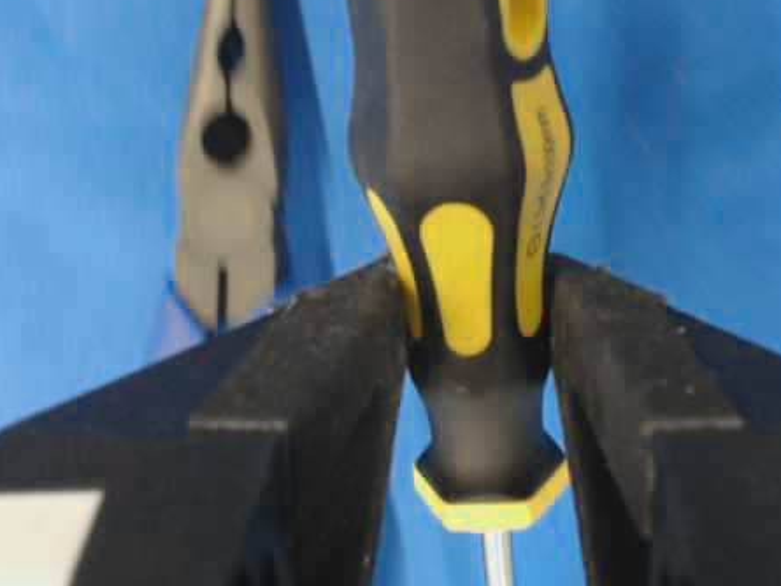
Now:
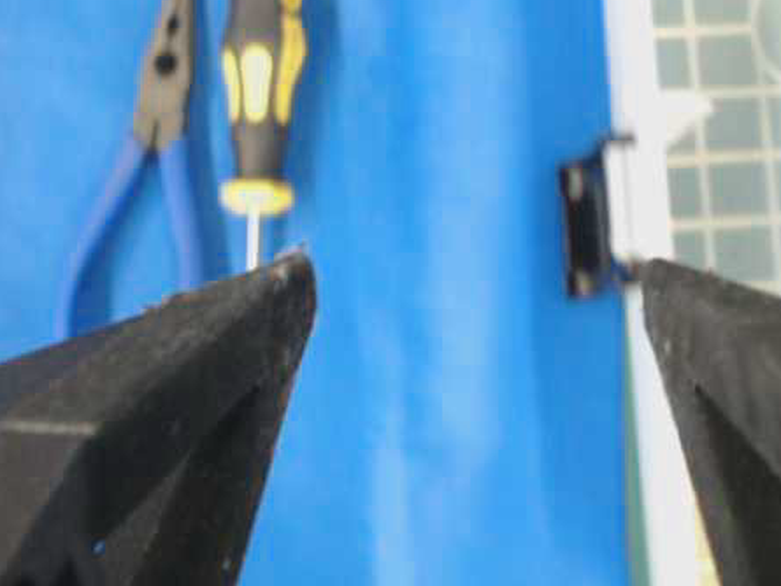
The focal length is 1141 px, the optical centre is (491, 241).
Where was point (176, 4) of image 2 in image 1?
[230, 0]
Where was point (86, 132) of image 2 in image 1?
[83, 272]
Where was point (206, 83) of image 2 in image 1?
[315, 163]
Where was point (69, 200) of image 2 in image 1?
hidden
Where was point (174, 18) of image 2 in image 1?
[231, 34]
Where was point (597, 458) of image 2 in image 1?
out of view
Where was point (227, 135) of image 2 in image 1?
hidden
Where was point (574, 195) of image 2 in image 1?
out of view
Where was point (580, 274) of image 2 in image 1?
out of view
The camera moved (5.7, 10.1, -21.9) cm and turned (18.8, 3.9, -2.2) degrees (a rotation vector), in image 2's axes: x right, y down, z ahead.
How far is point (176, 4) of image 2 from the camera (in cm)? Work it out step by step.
Match in image 1: (230, 0)
Lens distortion: small
With the camera's turn undone = (230, 0) rotated by (-18.8, -3.9, 2.2) degrees = (153, 366)
Shift in y = 366 - 4 = 362 px
Pixels from centre = 366 - 241 = 125 px
Depth = (focal length * move down - pixels from centre * move ahead) / shift = (1141 * 10.1 - 125 * (-21.9)) / 362 = (11524.1 - (-2737.5)) / 362 = 14261.6 / 362 = 39.4 cm
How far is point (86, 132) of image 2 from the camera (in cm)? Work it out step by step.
Match in image 1: (83, 272)
Lens distortion: small
With the camera's turn undone = (83, 272) rotated by (-18.8, -3.9, 2.2) degrees = (-46, 652)
Shift in y = 652 - 132 = 520 px
Pixels from centre = 652 - 241 = 411 px
Depth = (focal length * move down - pixels from centre * move ahead) / shift = (1141 * 10.1 - 411 * (-21.9)) / 520 = (11524.1 - (-9000.9)) / 520 = 20525 / 520 = 39.5 cm
